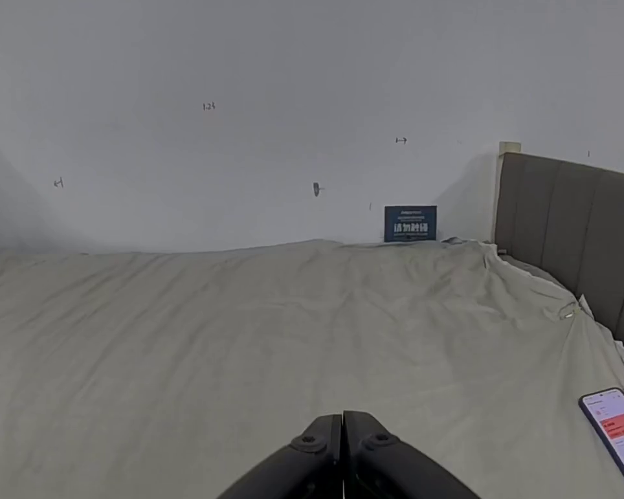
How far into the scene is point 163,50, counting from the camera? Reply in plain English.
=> About 103.7 centimetres.
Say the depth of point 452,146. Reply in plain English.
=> Roughly 110.1 centimetres.
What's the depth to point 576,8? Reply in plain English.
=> Depth: 90.3 centimetres.
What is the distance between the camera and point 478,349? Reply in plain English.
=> Estimated at 54.6 centimetres.
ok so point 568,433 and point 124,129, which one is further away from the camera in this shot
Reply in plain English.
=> Probably point 124,129.
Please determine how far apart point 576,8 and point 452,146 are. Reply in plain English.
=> roughly 75.6 centimetres
